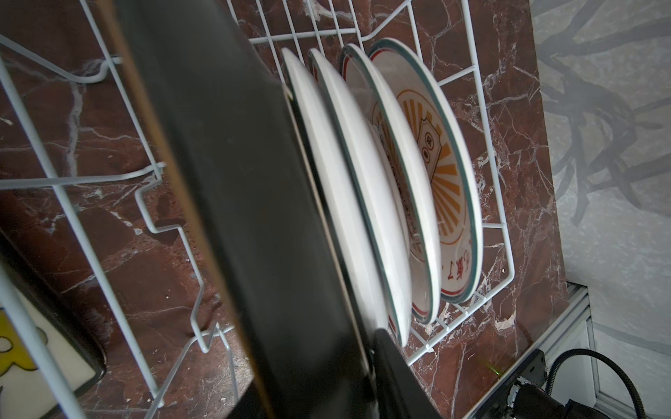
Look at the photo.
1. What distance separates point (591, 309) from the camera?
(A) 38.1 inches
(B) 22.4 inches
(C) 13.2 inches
B
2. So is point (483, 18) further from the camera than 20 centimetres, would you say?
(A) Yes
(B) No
A
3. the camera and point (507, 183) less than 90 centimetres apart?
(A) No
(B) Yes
B
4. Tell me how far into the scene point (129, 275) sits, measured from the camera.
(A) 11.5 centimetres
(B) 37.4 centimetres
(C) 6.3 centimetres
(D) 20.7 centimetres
D
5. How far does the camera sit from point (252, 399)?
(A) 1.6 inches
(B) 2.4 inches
B
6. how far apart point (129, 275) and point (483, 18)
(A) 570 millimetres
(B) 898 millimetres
A
